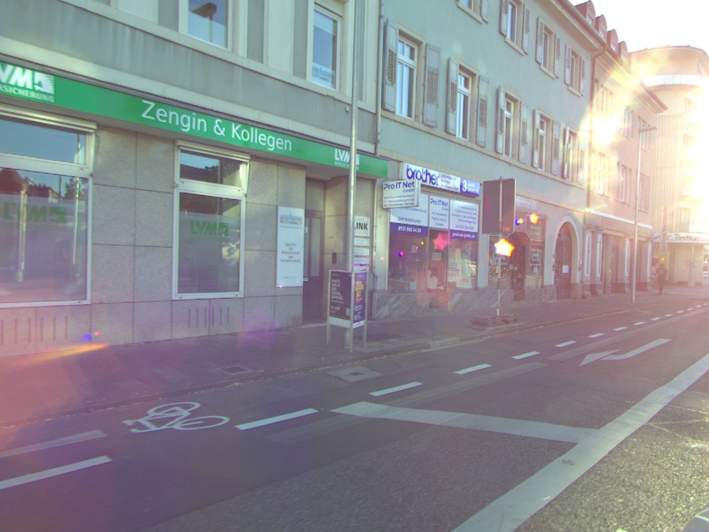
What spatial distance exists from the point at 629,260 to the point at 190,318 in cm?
2669

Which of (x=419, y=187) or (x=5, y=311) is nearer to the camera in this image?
(x=5, y=311)

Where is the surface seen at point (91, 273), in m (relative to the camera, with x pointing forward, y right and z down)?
(7.07, -3.93, 0.11)

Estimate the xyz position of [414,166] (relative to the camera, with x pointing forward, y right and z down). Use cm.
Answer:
(1289, 151, -246)

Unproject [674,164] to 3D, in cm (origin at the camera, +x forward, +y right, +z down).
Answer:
(4566, 2787, -853)

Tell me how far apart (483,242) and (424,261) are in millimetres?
2403

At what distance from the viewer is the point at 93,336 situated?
711 cm

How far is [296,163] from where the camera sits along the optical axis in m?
10.1

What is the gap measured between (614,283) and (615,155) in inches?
247

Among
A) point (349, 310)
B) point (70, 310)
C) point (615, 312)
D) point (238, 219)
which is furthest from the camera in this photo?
point (615, 312)

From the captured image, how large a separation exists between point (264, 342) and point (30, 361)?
3445mm

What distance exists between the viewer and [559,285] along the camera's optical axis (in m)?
21.6

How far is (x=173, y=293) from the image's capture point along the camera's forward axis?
8040mm

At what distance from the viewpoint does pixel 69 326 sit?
6.84m

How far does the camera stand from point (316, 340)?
28.5 ft

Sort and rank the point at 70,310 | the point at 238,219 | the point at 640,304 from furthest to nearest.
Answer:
the point at 640,304, the point at 238,219, the point at 70,310

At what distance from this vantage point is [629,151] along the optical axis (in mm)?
27628

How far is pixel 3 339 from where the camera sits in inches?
247

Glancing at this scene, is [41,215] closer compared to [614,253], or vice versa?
[41,215]

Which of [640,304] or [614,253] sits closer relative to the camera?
[640,304]

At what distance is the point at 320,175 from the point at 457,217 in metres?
5.24

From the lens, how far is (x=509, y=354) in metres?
8.94

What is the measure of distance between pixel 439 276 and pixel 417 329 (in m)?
6.30
